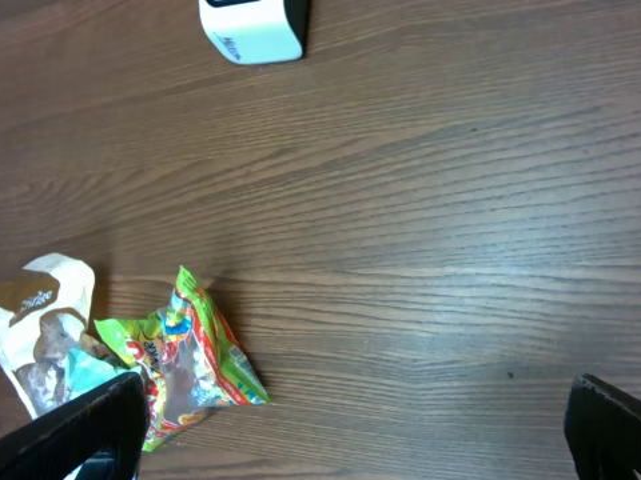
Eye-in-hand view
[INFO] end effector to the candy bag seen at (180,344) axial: 22.8 cm
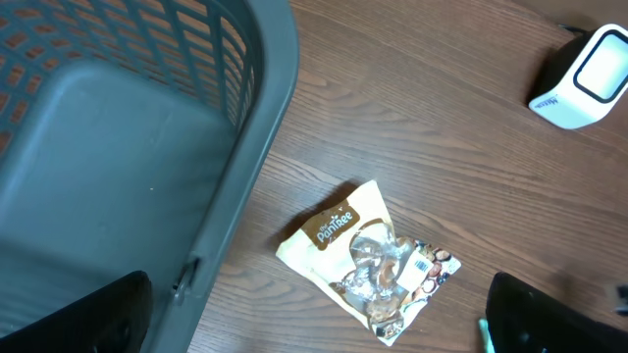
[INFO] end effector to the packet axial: 24.9 cm
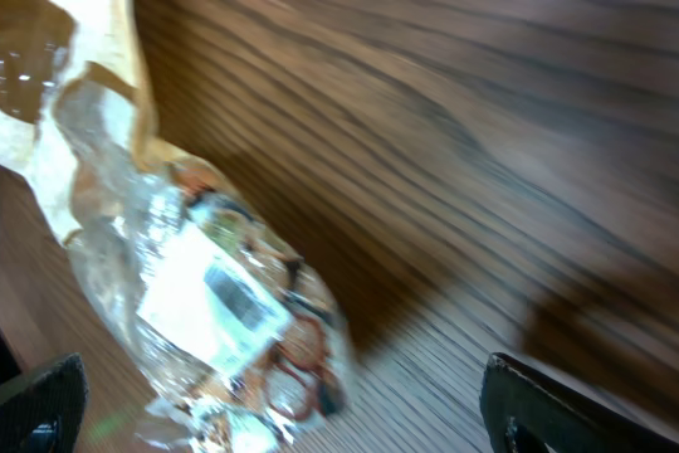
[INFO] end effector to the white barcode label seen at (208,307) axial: 3.3 cm
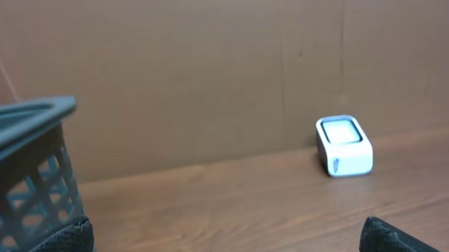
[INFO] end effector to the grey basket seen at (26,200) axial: 7.6 cm
